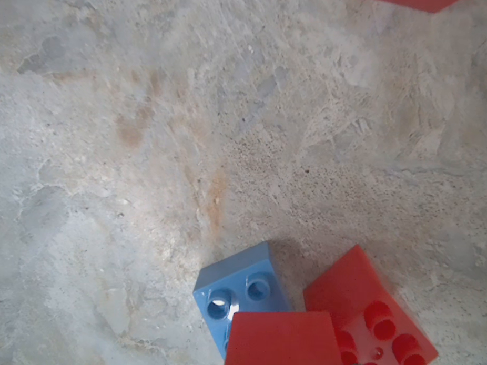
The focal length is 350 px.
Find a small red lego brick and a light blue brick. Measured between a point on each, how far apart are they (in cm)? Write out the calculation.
Small red lego brick: pixel (381, 340), depth ~ 11.8 cm
Light blue brick: pixel (237, 285), depth ~ 13.2 cm
Gap in the image plane ~ 5.2 cm
Depth gap = 13.2 - 11.8 = 1.4 cm
Distance = sqrt(gap in the image plane**2 + depth gap**2) = sqrt(5.2**2 + 1.4**2) = 5.4 cm
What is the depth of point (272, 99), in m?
0.14
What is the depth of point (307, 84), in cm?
14.1
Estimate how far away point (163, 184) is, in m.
0.14
